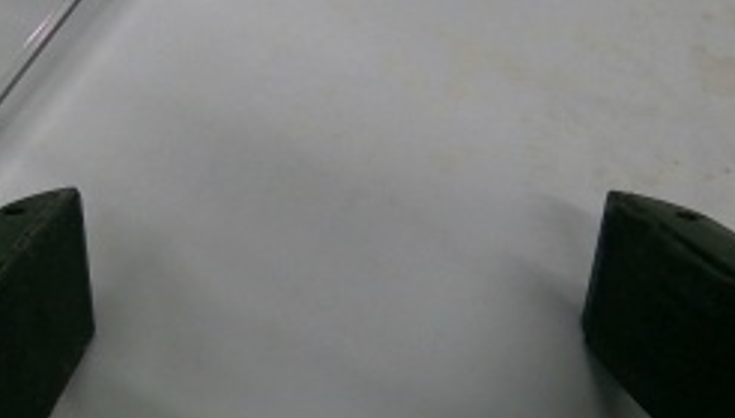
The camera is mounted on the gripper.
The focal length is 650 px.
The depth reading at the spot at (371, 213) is 115 mm.
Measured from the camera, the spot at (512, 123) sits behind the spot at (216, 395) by 30 mm.
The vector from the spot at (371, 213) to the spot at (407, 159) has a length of 13 mm.
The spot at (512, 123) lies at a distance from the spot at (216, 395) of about 74 mm.
